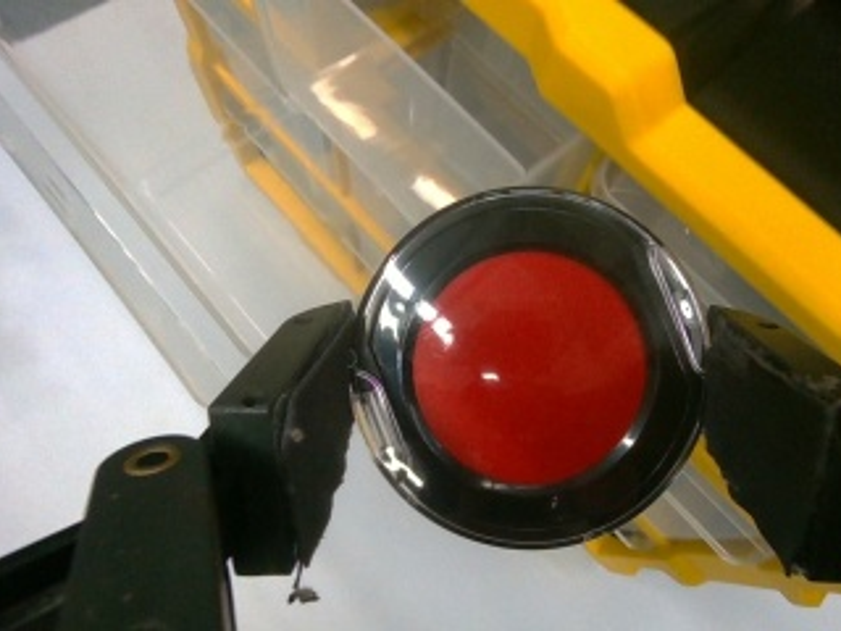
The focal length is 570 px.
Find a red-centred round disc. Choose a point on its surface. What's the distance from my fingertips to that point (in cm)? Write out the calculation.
Where the fingertips would meet: pixel (514, 348), depth ~ 11.2 cm
Red-centred round disc: pixel (529, 369), depth ~ 8.4 cm
Ahead = object depth - fingertip depth = 8.4 - 11.2 = -2.8 cm
Right of the fingertips ~ 0.0 cm
Down from the fingertips ~ 0.1 cm
Straight-line distance = sqrt(ahead**2 + right**2 + down**2) = sqrt((-2.8)**2 + 0.0**2 + 0.1**2) = 2.8 cm
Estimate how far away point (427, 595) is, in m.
0.355
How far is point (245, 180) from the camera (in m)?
0.447
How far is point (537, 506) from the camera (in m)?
0.084
